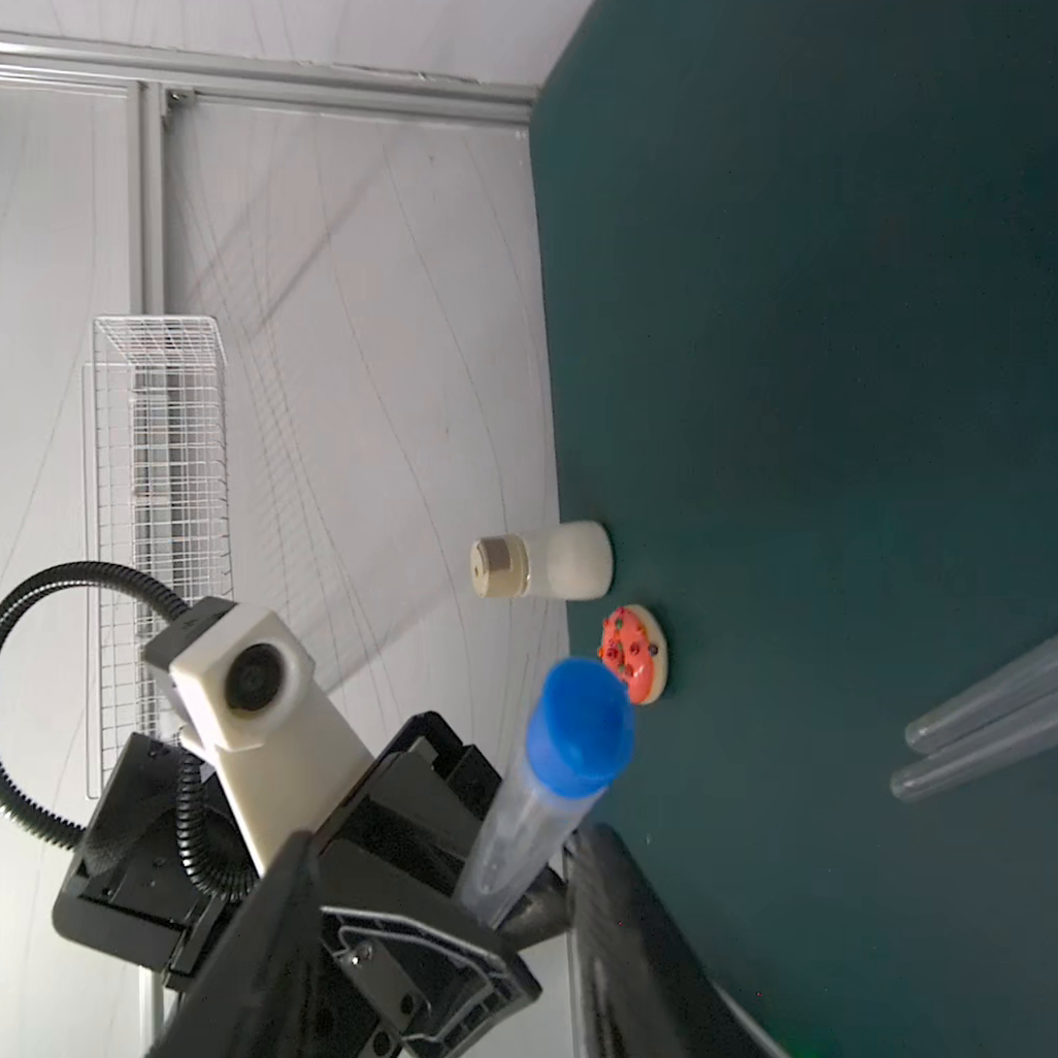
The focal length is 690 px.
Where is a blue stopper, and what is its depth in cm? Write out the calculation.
Position in the image: (584, 716)
Endpoints: (559, 795), (607, 668)
Size in pixels = sqrt((607 - 559)**2 + (795 - 668)**2) = 136 px
Physical size ~ 1.8 cm
Depth = focal length * physical size / size in pixels = 690 * 1.8 / 136 = 9.1 cm
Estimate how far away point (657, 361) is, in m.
0.509
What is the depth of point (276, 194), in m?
0.685
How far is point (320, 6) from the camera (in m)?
0.599
